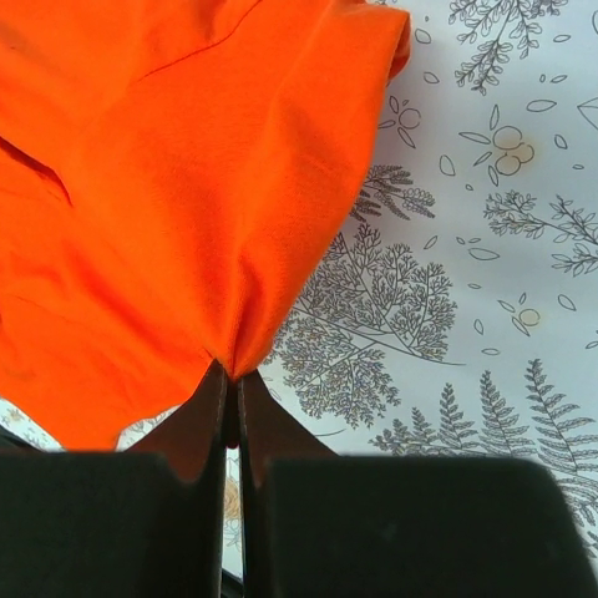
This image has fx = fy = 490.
> How far must I push the gripper forward so the fingertips line up with the orange cloth at [126, 177]? Reply in plain English.
The fingertips would come level with the orange cloth at [126, 177] after a forward move of 8.7 centimetres.
> The orange cloth at [126, 177] sideways from the fingers: how far? Reply in plain English.
The off-center distance of the orange cloth at [126, 177] from the gripper centerline is 4.5 centimetres to the left.
